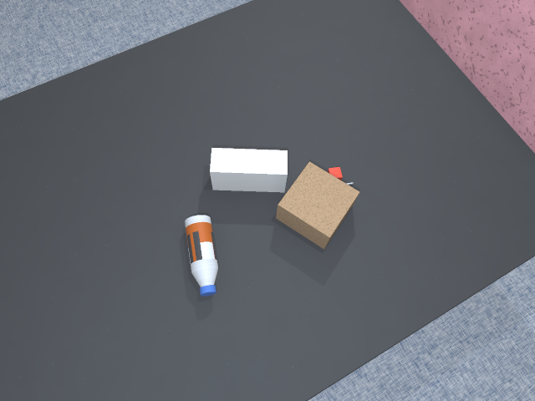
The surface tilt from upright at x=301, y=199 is 90 degrees.
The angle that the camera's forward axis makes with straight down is 23 degrees.
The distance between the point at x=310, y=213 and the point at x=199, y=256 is 22.6 centimeters.
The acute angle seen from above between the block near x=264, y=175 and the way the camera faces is 86 degrees.
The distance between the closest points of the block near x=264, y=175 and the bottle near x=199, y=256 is 7.3 centimeters.
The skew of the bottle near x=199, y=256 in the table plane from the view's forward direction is 16 degrees.
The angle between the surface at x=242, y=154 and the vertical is 90 degrees.
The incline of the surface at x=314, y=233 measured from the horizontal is 89 degrees.
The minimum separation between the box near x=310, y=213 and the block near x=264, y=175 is 1.7 centimeters.
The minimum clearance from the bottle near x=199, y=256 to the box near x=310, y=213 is 13.2 centimeters.
